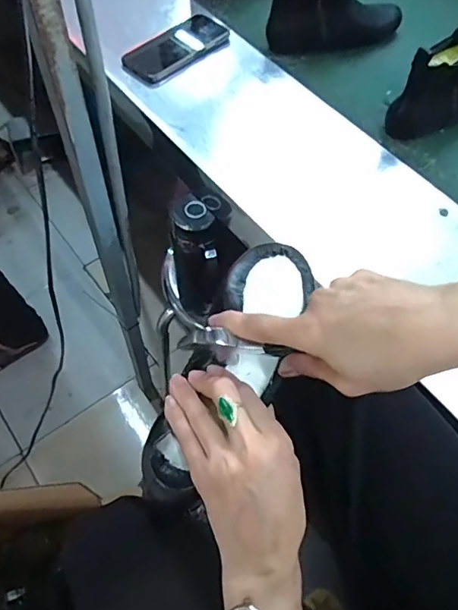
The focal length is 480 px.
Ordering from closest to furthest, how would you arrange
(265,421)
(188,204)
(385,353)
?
(385,353)
(265,421)
(188,204)

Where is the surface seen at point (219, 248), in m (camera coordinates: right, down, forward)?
(-0.013, -0.079, 0.678)

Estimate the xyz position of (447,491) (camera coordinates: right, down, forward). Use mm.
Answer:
(205, 175, 454)

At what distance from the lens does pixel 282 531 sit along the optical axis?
11.74 inches

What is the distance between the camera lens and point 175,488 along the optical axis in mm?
331

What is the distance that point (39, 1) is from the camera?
0.433 m

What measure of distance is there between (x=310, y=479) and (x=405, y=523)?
10.1cm

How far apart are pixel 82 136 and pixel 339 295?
40.2 cm

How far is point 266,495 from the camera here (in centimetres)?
29.7

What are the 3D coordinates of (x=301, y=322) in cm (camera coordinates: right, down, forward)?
(4.5, 1.1, 30.0)

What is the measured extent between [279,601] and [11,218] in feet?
5.029

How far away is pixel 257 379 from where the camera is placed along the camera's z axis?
373 millimetres

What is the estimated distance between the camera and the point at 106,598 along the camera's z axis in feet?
2.674

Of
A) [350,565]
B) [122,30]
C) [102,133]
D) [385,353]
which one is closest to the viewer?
[385,353]

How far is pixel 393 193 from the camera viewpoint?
65.7 centimetres

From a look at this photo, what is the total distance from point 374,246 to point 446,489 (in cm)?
31.5

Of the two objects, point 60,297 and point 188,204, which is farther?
point 60,297

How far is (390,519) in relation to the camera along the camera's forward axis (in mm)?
456

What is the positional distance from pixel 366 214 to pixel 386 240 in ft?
0.153

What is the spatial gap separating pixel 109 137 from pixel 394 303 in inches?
17.99

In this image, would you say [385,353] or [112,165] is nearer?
[385,353]

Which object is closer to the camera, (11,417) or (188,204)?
(188,204)

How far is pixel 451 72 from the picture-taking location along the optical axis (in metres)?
0.642
